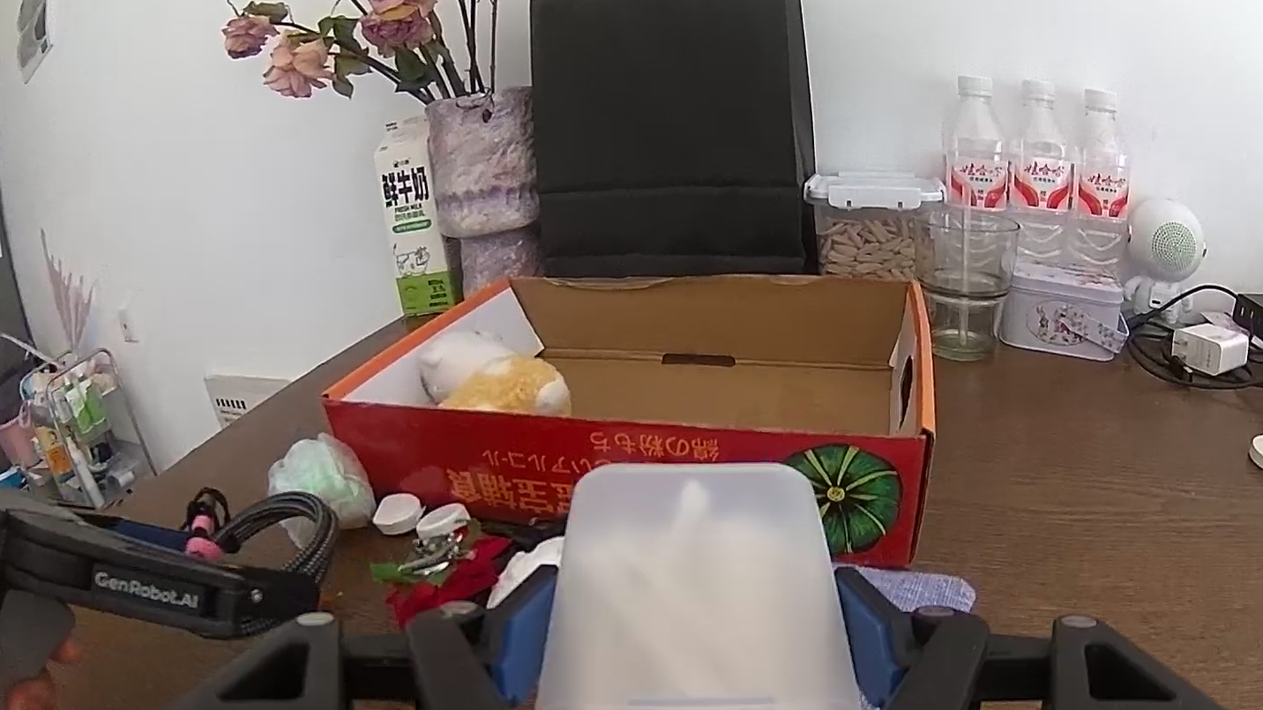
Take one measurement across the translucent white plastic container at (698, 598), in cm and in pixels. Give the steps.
True size ≈ 5.0 cm
Edges: (549, 624), (843, 617)
Size in pixels = √((843 - 549)² + (624 - 617)²) = 294 px
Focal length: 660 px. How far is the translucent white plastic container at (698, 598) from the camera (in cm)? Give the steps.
Distance = focal length · true size / size in pixels = 660 · 5.0 / 294 = 11.2 cm
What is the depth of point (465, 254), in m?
0.664
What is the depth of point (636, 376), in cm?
50.6
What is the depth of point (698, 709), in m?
0.092
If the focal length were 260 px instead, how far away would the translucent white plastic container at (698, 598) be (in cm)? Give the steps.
Distance = focal length · true size / size in pixels = 260 · 5.0 / 294 = 4.4 cm
